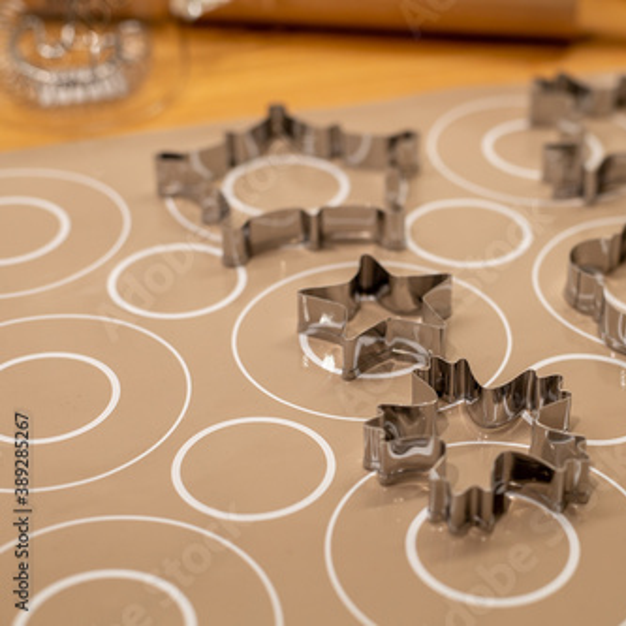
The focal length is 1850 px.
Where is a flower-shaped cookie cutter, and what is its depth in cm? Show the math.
Position in the image: (487, 412)
Opposite edges: (365, 429), (589, 457)
Size in the image = √((589 − 365)² + (457 − 429)²) = 226 px
True size ≈ 4.6 cm
Depth = focal length × true size / size in the image = 1850 × 4.6 / 226 = 37.7 cm
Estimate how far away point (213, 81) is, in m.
0.51
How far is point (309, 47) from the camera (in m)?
0.52
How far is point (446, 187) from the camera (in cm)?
46.4
